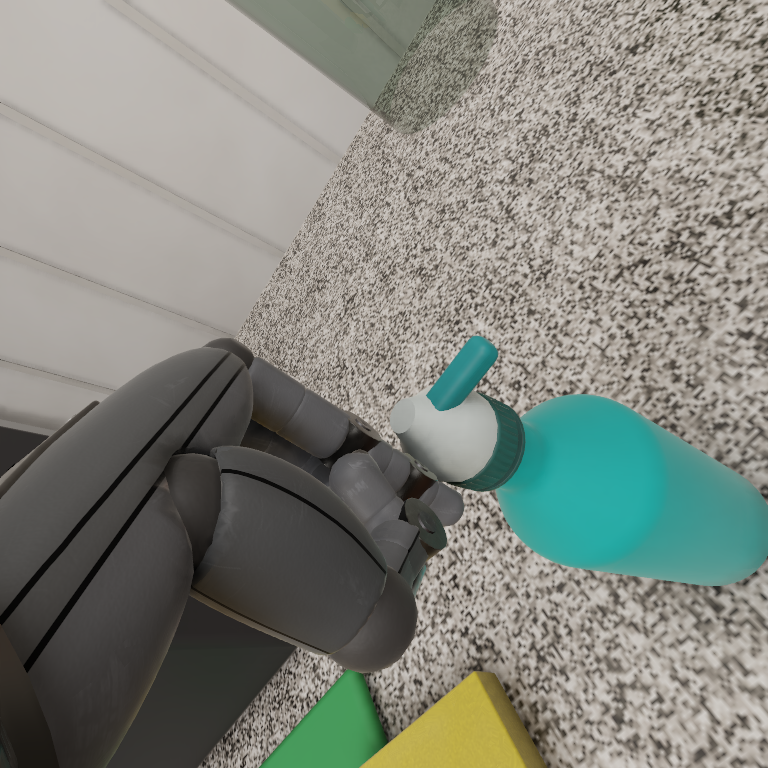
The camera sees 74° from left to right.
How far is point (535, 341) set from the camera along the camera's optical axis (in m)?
0.419

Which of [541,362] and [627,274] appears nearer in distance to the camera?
[627,274]

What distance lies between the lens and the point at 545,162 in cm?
46.9

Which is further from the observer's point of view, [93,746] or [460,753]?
[460,753]

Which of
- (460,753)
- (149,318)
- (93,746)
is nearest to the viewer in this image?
(93,746)

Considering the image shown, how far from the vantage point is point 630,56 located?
17.04 inches

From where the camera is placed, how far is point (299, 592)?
7.9 centimetres

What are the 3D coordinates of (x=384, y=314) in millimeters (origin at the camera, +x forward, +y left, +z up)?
(585, -1, 79)

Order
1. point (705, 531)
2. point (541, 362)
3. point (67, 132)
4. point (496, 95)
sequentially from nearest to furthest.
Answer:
point (705, 531) → point (541, 362) → point (496, 95) → point (67, 132)

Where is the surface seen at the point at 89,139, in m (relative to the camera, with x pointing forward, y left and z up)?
(0.923, 0.531, 0.441)

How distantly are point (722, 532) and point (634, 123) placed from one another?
33.8cm

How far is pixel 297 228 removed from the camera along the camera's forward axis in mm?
1170

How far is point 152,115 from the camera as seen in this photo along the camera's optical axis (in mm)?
940

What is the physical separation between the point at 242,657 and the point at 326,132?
98.4cm

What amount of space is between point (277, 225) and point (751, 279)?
0.998 m

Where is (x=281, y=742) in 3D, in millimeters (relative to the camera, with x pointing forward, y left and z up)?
(481, 96, -337)

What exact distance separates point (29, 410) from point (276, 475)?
52.93 inches

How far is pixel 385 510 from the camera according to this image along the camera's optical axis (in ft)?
0.387

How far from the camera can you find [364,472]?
0.120 m

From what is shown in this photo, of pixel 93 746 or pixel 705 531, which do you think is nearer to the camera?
pixel 93 746

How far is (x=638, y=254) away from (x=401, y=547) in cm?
34.9

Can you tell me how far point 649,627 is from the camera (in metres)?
0.299

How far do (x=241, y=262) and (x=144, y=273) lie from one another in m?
0.204
